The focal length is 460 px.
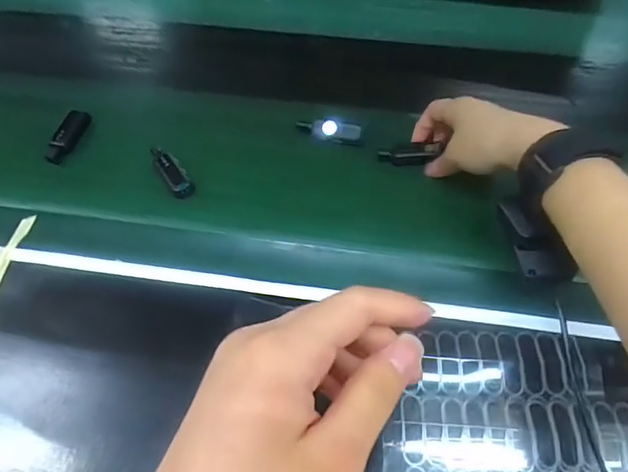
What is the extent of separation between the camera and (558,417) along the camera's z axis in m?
0.284

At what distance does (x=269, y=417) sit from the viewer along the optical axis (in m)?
0.129

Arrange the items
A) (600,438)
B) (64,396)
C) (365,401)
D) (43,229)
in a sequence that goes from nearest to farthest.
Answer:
(365,401) < (600,438) < (64,396) < (43,229)

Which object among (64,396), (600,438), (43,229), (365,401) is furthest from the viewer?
(43,229)

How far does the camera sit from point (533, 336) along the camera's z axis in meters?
0.307

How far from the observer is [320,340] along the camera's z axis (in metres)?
0.146

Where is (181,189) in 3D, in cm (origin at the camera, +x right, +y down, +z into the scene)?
(-10.9, -3.8, 38.3)

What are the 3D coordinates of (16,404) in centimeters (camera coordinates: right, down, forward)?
(-19.5, 11.0, 30.7)

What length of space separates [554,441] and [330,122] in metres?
0.287

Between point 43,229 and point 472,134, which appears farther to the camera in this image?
point 43,229

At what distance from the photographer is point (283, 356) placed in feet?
0.458

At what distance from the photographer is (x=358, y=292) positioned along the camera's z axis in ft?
0.529

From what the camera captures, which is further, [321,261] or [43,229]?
[43,229]

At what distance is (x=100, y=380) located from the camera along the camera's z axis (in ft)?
1.048

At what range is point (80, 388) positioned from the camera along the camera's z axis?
1.035ft

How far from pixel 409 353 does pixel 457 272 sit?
7.46 inches

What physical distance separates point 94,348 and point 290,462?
25.0 cm

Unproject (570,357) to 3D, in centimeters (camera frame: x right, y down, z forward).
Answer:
(16.7, 7.9, 29.8)

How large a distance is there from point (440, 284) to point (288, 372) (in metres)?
0.215

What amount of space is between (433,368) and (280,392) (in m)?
0.192

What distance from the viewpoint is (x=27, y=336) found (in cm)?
33.0

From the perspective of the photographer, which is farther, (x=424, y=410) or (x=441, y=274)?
(x=441, y=274)

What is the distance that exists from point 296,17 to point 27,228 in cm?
46.6
